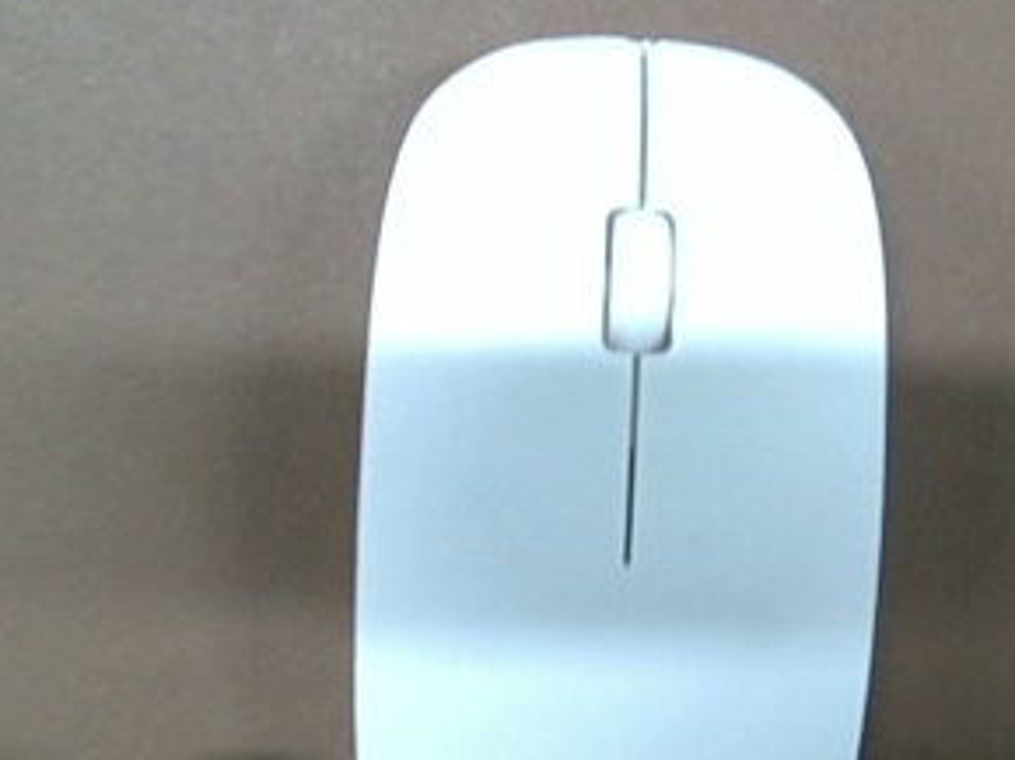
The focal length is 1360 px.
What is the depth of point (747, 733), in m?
0.159
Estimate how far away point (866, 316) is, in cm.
15.6
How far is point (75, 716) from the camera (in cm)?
16.7
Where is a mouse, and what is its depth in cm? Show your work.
Position in the image: (628, 330)
Endpoints: (358, 493), (879, 517)
Size in the image = sqrt((879 - 358)^2 + (517 - 493)^2) = 522 px
Physical size ≈ 5.9 cm
Depth = focal length * physical size / size in the image = 1360 * 5.9 / 522 = 15.4 cm
